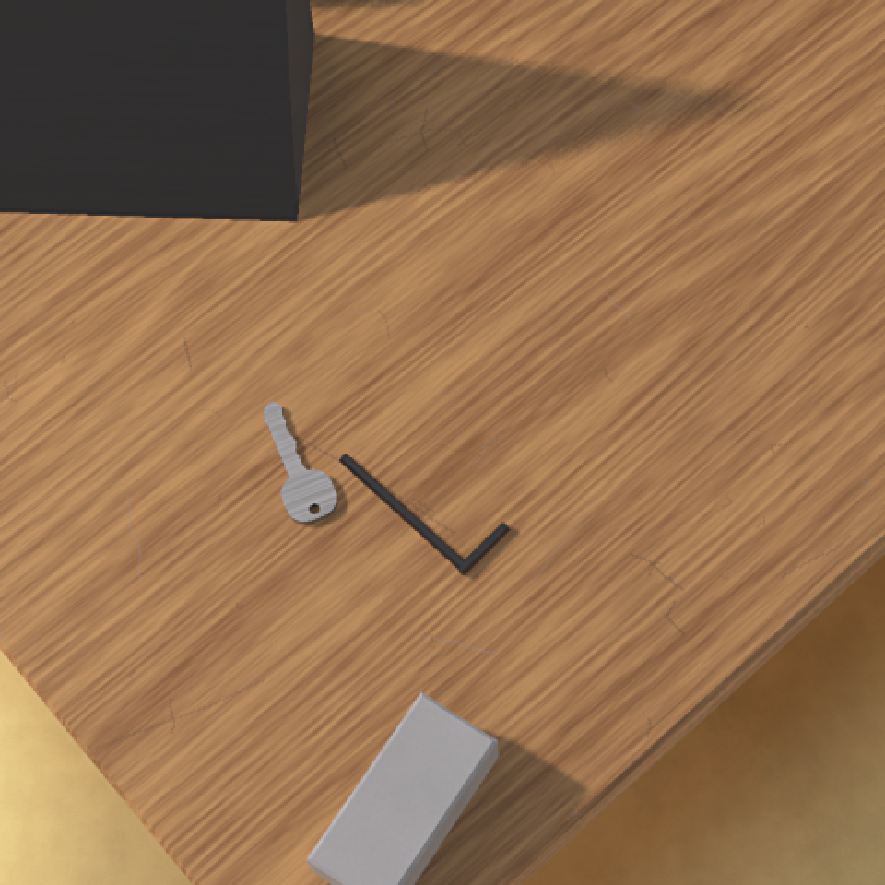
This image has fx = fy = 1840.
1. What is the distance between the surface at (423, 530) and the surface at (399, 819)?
108 mm
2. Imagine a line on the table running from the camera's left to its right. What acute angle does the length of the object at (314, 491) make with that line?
67 deg
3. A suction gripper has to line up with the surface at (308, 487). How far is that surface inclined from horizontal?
0 deg
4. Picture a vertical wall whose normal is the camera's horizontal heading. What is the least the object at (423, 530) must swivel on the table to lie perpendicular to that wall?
41 deg
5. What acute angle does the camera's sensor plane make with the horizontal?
23 deg
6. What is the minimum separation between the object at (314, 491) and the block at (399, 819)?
78 mm
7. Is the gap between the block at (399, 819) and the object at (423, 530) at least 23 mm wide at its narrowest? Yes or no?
yes
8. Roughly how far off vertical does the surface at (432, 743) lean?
90 deg
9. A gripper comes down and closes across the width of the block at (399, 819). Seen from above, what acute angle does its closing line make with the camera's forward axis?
56 deg
